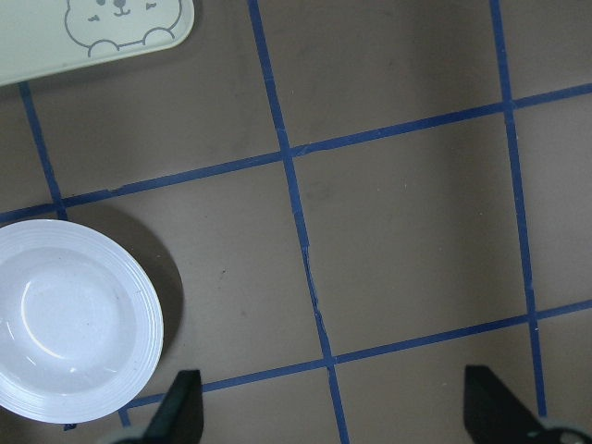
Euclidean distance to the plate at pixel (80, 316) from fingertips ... 39.8 centimeters
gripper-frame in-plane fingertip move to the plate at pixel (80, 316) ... 24.9 centimeters to the left and 7.9 centimeters down
